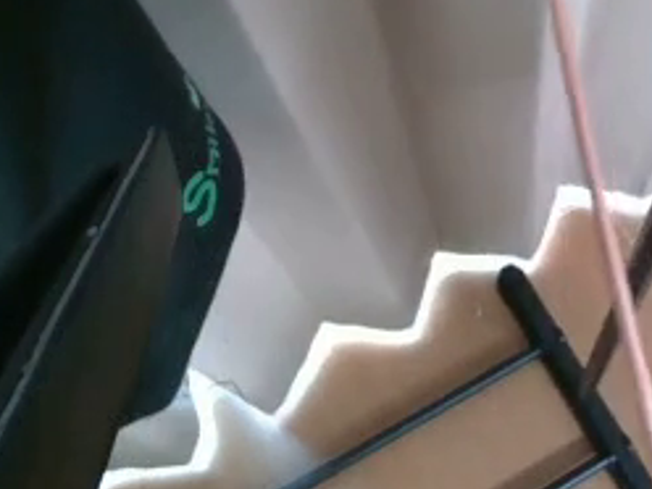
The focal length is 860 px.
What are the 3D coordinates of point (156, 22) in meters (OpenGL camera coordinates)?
(-0.086, 0.115, -0.449)

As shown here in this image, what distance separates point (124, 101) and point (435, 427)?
2.734 ft

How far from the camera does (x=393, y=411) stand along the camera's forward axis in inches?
44.94

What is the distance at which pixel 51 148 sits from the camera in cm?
34.8

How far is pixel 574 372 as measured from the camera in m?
1.09

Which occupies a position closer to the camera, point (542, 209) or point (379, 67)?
point (379, 67)

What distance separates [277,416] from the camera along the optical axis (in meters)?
1.17

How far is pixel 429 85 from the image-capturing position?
28.22 inches

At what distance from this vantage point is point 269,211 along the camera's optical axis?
0.73 meters

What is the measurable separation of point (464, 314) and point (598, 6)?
555mm

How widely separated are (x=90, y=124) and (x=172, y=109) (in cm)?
6.2

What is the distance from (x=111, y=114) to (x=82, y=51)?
0.03m

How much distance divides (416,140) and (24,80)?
520 mm

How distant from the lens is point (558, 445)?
1080 mm

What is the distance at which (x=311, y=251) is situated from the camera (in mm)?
841

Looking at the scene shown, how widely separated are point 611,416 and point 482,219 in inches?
11.69

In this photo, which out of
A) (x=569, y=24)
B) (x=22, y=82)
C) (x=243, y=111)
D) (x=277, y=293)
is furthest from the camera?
(x=277, y=293)

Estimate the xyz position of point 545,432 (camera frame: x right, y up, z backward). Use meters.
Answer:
(0.282, -0.240, -1.089)

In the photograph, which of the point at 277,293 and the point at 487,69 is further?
the point at 277,293

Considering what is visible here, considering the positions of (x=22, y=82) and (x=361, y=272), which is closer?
(x=22, y=82)

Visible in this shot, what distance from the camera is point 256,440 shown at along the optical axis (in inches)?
45.86

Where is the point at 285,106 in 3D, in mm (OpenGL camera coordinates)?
(-25, 89, -553)

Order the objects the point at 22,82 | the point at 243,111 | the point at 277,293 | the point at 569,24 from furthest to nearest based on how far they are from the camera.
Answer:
the point at 277,293 → the point at 569,24 → the point at 243,111 → the point at 22,82
